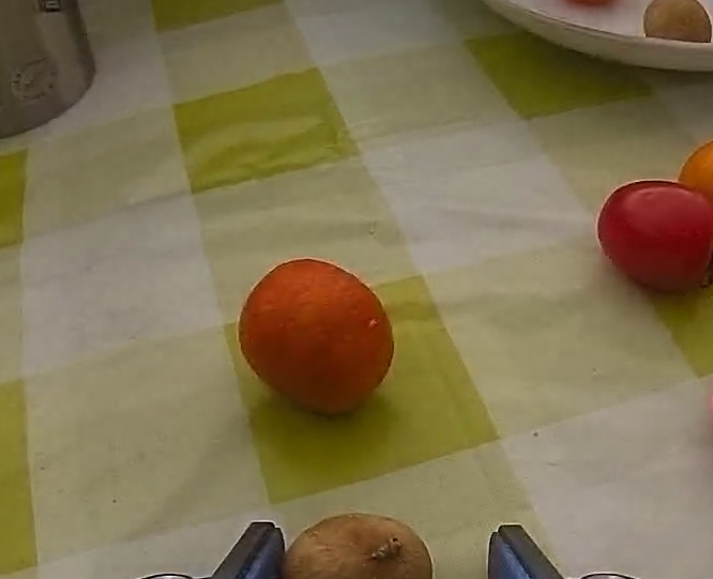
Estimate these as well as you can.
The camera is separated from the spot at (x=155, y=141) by 27.0 centimeters.
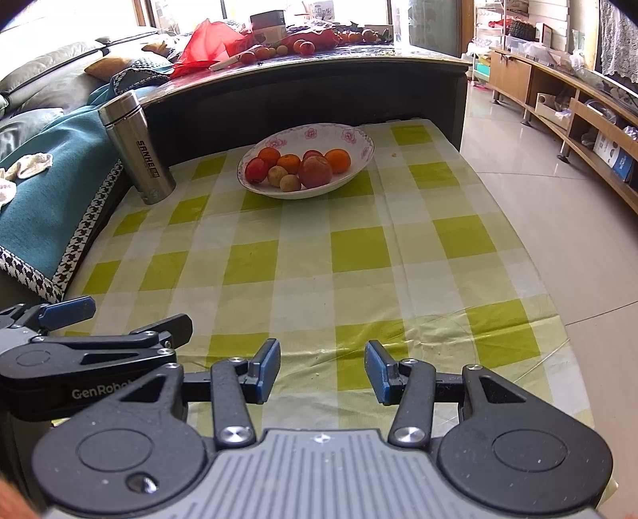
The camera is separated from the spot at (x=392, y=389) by 9.3 centimeters.
